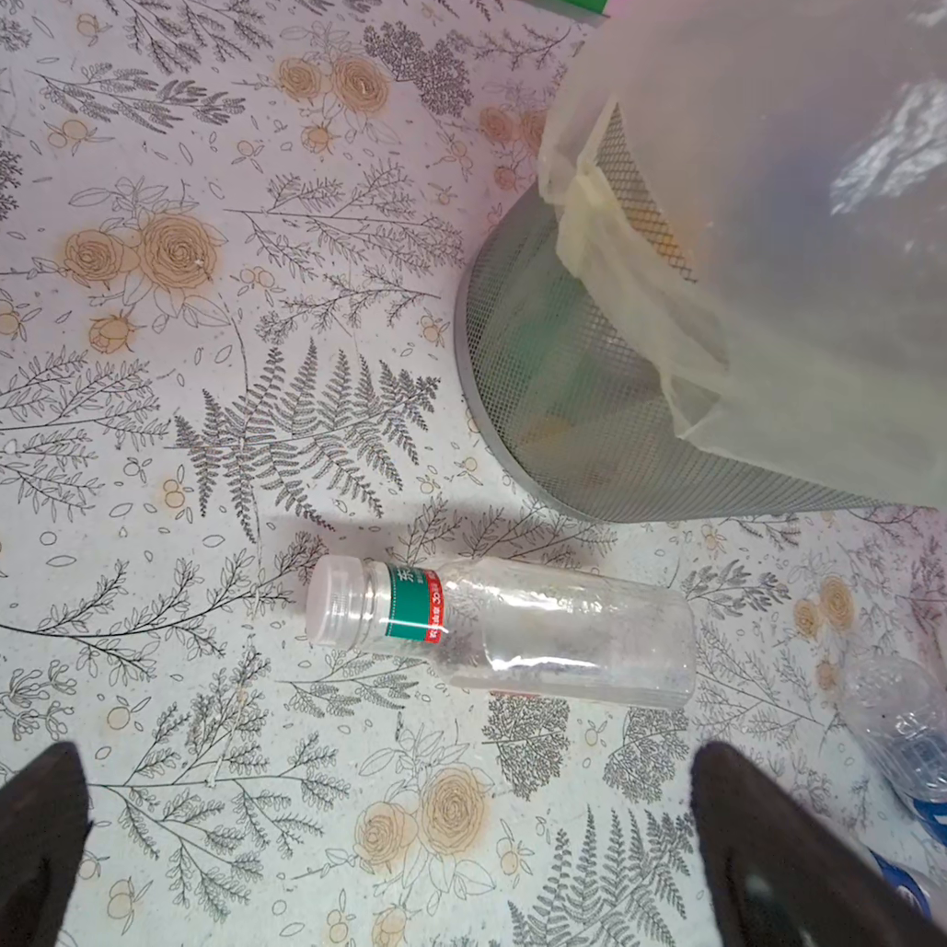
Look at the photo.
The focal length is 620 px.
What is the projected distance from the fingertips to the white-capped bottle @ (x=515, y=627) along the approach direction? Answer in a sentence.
The gripper's remaining advance to be level with the white-capped bottle @ (x=515, y=627) is 6.0 in.
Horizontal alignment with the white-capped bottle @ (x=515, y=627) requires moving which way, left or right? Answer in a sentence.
To reach the white-capped bottle @ (x=515, y=627), the hand has to go right.
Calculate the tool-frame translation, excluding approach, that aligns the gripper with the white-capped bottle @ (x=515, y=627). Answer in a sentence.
To center the white-capped bottle @ (x=515, y=627) on the tool axis, the gripper moves 2.1 in right and 4.9 in down.
